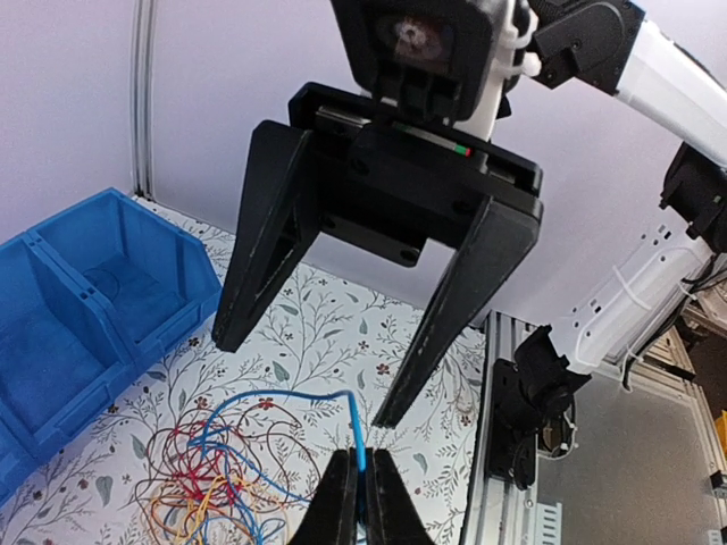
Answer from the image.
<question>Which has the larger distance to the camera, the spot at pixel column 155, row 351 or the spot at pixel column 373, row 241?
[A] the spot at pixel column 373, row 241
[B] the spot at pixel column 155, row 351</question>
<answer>[B]</answer>
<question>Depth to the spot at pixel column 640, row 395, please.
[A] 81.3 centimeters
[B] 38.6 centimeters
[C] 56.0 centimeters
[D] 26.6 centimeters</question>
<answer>[C]</answer>
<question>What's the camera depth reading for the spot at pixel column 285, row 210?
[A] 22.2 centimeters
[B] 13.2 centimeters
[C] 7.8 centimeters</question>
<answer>[B]</answer>
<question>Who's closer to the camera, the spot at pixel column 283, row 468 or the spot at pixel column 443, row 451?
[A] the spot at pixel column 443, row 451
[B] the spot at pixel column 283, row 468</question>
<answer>[B]</answer>
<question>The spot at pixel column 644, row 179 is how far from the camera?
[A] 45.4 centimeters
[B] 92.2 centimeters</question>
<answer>[A]</answer>
